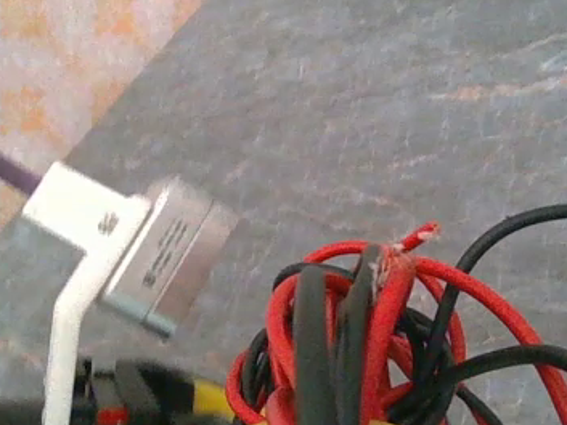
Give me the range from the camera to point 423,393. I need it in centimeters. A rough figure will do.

12 cm from the camera.

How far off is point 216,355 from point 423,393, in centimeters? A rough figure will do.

About 24 cm apart.

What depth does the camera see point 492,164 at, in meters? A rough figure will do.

It's about 0.32 m away.

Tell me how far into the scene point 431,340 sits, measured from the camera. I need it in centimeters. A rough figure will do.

Depth: 12 cm.

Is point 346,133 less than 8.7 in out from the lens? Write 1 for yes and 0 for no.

0

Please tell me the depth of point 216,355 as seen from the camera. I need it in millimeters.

The camera is 342 mm from point 216,355.

